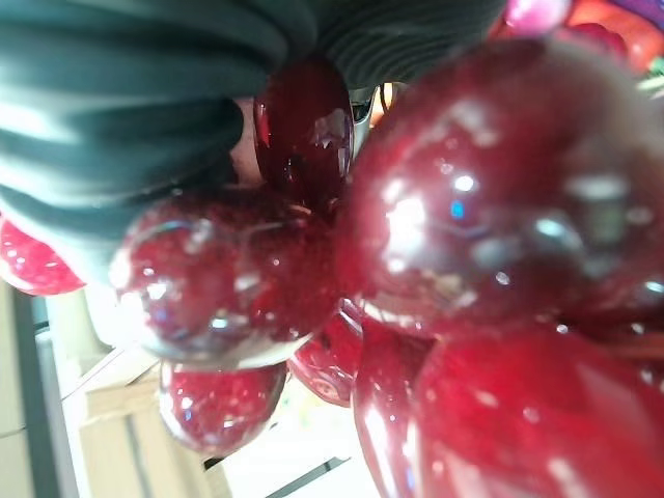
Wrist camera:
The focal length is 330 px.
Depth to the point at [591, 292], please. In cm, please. 6 cm, roughly.
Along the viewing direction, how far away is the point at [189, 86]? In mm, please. 53 mm.
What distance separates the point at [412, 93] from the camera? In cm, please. The point at [412, 93] sits about 6 cm away.
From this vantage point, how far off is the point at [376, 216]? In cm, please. Looks like 6 cm.
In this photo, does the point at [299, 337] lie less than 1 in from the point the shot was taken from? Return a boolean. False
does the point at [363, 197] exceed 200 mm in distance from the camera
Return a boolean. False
